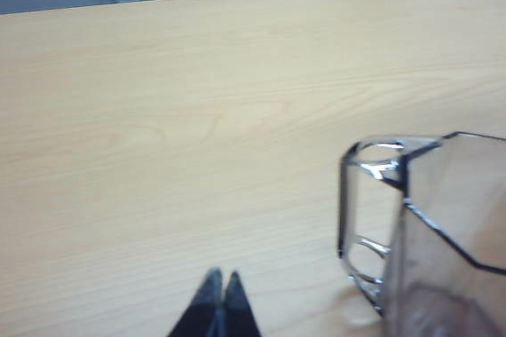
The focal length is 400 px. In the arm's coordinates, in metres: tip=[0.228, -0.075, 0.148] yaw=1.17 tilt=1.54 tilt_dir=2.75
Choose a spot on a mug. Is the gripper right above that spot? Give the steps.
Mug: pixel (461, 277)
Going straight down, the gripper lands: below the picture
Gap right in the picture ≈ 0.074 m
Gap up in the picture ≈ 0.030 m
Picture right, in the arm's axes = (cos(yaw), sin(yaw)) = (cos(1.17), sin(1.17)) = (0.390, 0.921)
Picture up, in the arm's axes = (-sin(yaw), cos(yaw)) = (-0.921, 0.390)
Move = gap right × picture right + gap up × picture up = 0.074 × (0.390, 0.921) + 0.030 × (-0.921, 0.390) = (0.001, 0.080) m
Goal = tip + move = (0.228, -0.075) + (0.001, 0.080) = (0.229, 0.005) m
Distance to move = √(0.001² + 0.080²) = 0.080 m
Lined up (within 0.02 m)? 0.080 ≥ 0.02, so no
